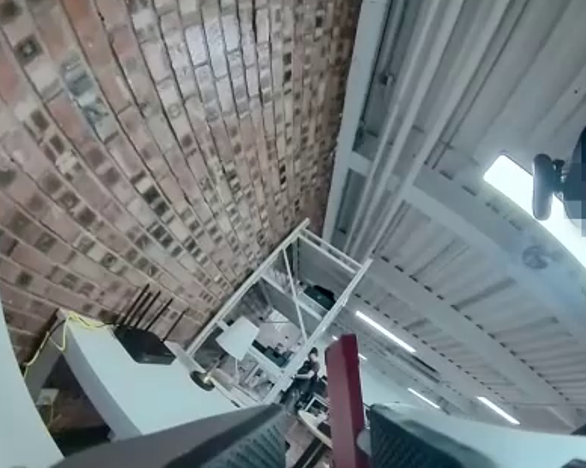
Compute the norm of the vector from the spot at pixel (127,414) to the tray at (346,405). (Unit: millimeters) Roughly 557mm
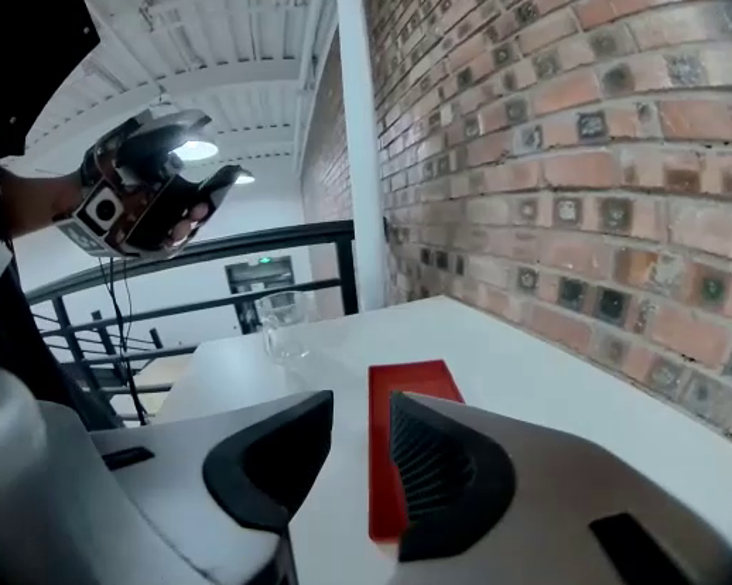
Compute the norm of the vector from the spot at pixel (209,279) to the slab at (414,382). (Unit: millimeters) Roughly 5591mm
